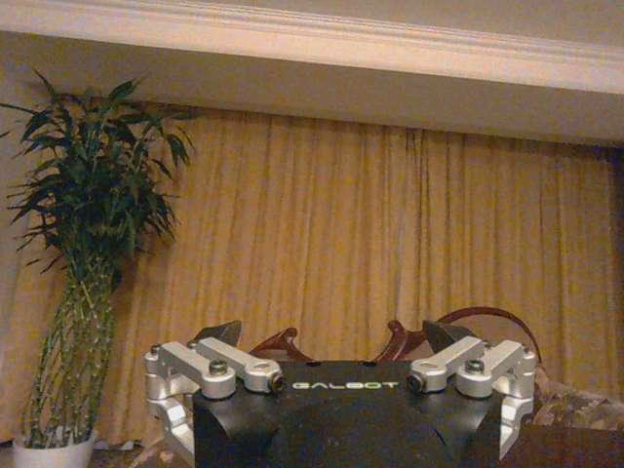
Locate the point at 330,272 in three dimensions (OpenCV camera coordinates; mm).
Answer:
(113, 231, 2624)

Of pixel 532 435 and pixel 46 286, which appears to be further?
pixel 46 286

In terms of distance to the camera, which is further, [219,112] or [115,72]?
[219,112]

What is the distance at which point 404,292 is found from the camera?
102.91 inches

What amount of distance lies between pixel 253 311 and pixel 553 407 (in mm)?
1716

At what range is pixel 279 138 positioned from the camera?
9.020 feet

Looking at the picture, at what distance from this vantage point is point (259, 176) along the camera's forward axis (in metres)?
2.694

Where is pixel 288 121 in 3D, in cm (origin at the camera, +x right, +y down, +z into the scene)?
(-18.4, -84.9, 277.7)

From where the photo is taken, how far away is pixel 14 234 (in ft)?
7.889

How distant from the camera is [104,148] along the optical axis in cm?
227.1

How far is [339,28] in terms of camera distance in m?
2.010

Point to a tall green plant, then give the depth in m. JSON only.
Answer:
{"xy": [88, 253], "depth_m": 1.851}

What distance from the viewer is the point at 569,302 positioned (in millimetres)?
2691

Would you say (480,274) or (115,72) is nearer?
(115,72)

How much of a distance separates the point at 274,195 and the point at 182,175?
25.58 inches

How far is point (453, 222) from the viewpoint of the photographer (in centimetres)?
273.8

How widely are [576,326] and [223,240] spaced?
99.51 inches

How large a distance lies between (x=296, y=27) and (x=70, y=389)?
2.156 metres
